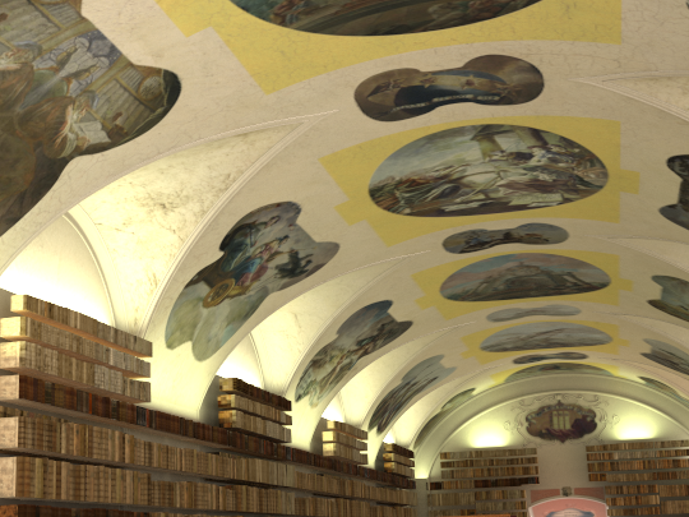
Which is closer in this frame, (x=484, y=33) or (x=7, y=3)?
(x=7, y=3)

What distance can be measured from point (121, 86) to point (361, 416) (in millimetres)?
20909

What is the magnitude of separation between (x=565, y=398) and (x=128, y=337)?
27.1 metres

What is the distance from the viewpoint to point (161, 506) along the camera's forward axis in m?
16.8

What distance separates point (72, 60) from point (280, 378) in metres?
14.0

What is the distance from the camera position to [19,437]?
12.9 m

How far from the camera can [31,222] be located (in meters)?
13.2

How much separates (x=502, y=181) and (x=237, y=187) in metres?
4.95

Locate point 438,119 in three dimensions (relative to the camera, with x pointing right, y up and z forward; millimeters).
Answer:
(1303, 1940, 15939)

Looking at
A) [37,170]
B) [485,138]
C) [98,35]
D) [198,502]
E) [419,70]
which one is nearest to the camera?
[98,35]

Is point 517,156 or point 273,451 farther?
point 273,451

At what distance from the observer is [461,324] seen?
29841 millimetres

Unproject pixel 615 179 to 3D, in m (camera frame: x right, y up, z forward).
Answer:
(4.26, 1.24, 18.10)

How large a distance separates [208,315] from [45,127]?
733cm

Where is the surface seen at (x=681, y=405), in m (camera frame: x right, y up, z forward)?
(11.64, -5.08, 39.64)

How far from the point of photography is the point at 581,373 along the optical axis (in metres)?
40.7

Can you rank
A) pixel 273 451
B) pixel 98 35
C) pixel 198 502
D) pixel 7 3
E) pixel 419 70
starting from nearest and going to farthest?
pixel 7 3, pixel 98 35, pixel 419 70, pixel 198 502, pixel 273 451

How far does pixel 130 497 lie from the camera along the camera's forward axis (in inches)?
618

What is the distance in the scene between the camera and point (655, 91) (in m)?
14.4

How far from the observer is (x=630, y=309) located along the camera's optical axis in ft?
91.8

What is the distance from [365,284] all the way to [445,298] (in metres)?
3.87

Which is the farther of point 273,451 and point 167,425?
point 273,451

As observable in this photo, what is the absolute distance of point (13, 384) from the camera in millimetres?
13081
